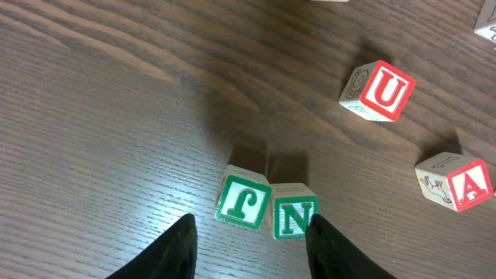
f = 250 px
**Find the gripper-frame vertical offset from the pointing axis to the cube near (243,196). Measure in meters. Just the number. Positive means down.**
0.029

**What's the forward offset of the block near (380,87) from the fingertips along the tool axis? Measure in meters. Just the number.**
0.088

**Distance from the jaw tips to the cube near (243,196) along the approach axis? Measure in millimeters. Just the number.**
55

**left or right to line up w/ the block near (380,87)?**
right

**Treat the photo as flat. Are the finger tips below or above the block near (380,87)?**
below

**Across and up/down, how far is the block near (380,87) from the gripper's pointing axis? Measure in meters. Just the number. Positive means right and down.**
(0.084, -0.032)

